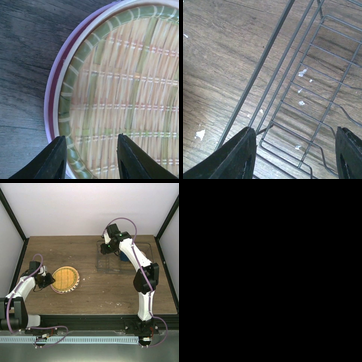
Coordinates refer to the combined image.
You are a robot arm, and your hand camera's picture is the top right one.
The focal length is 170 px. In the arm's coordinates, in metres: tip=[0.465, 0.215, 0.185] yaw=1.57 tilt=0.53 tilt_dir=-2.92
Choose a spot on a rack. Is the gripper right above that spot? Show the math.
Rack: pixel (340, 84)
Going straight down, the gripper lands at: (309, 106)
Error right in the picture ≈ 0.042 m
Error up in the picture ≈ 0.032 m
Picture right, in the arm's axes = (cos(yaw), sin(yaw)) = (cos(1.57), sin(1.57)) = (0.001, 1.000)
Picture up, in the arm's axes = (-sin(yaw), cos(yaw)) = (-1.000, 0.001)
Move = error right * picture right + error up * picture up = 0.042 * (0.001, 1.000) + 0.032 * (-1.000, 0.001) = (-0.032, 0.042) m
Target = tip + move = (0.465, 0.215) + (-0.032, 0.042) = (0.433, 0.257) m
Length of the move = sqrt((-0.032)^2 + 0.042^2) = 0.053 m
Lined up (within 0.02 m)? 0.053 >= 0.02, so no
